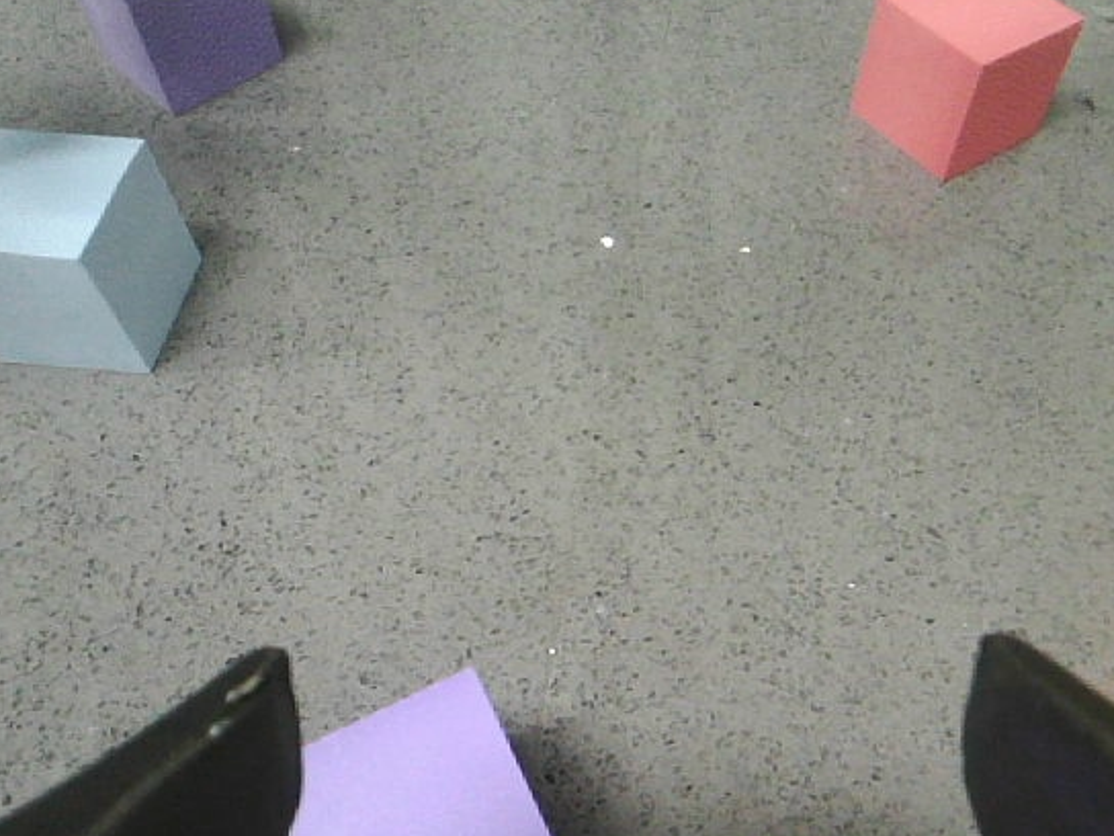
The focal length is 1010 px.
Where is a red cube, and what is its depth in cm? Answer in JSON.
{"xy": [969, 50], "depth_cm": 40.9}
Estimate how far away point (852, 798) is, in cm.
29.8
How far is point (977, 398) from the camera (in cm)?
38.3
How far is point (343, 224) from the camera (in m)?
0.43
